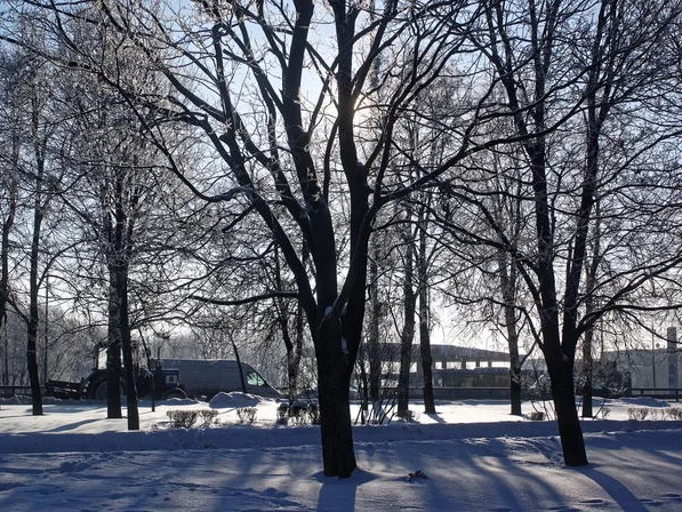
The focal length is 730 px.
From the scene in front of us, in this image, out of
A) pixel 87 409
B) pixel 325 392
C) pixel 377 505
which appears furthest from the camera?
pixel 87 409

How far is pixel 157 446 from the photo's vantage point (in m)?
13.6

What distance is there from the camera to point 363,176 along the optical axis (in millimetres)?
9414

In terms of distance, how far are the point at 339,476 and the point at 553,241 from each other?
169 inches

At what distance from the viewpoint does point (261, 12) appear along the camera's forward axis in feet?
29.4

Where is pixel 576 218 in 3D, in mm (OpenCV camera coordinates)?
(3342, -527, 10346)

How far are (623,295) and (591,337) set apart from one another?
31.8 ft

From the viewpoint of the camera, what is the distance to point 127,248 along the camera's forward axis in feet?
30.5

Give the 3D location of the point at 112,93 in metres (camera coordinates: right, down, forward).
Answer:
(-2.68, -1.91, 8.54)

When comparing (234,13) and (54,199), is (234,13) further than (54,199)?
No

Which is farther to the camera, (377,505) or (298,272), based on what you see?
(298,272)

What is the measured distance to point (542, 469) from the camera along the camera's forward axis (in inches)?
412

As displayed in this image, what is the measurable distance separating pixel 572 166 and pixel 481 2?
372 cm

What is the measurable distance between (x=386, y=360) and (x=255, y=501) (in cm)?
1153

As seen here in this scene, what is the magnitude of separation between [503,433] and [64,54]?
39.5 ft

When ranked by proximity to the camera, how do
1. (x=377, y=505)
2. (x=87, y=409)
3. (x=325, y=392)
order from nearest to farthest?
(x=377, y=505) → (x=325, y=392) → (x=87, y=409)

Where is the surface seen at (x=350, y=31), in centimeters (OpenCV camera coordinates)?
(12, -292, 947)

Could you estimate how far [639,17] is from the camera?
8401 millimetres

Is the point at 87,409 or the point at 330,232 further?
the point at 87,409

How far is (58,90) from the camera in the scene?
32.0 ft

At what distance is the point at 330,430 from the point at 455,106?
4455mm

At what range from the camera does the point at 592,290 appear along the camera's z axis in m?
10.5

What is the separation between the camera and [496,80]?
8353mm
